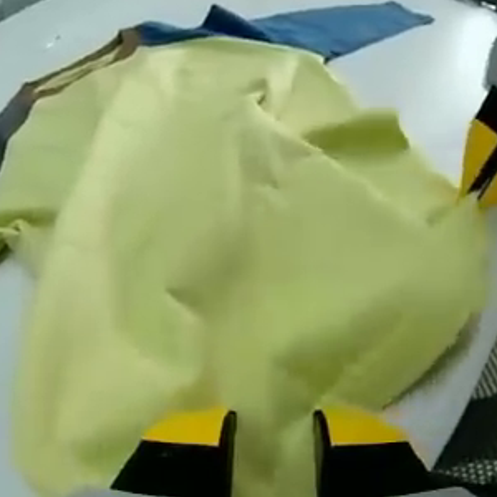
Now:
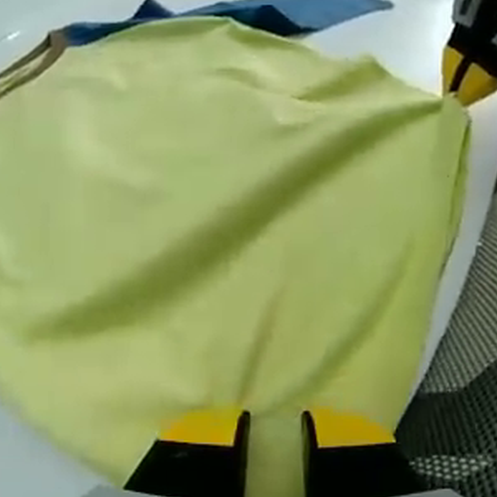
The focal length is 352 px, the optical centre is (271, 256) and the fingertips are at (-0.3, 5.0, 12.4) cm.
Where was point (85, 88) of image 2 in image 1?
[155, 85]
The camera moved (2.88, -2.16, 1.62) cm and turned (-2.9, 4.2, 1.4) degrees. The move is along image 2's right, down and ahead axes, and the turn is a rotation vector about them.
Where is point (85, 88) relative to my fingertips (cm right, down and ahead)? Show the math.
Same point in image 1: (155, 85)
Lens distortion: too large to triangulate
Depth by eye ≈ 22.1 cm
Right of the camera ≈ -14.3 cm
Down from the camera ≈ -12.9 cm
Offset = (right, down, depth) − fingertips = (-14.3, -12.9, 22.1) − (-0.3, 5.0, 12.4) = (-14.0, -17.9, 9.7) cm
If I closed now, would that point be between the fingertips? no
